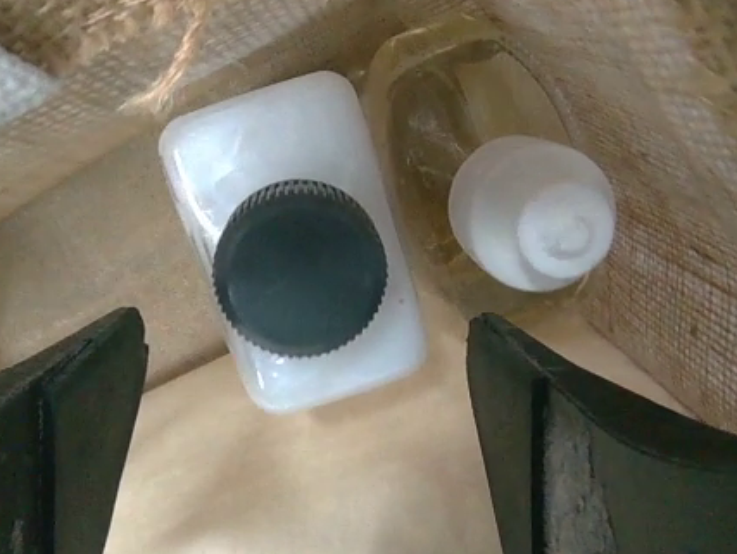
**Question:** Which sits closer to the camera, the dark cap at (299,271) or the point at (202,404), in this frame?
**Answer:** dark cap at (299,271)

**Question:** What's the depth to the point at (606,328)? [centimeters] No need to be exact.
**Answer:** 18

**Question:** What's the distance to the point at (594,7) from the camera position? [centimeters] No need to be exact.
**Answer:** 10

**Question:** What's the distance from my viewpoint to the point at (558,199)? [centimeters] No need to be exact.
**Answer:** 13

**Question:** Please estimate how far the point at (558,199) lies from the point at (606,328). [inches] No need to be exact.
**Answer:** 3

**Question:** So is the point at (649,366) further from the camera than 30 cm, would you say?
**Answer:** no

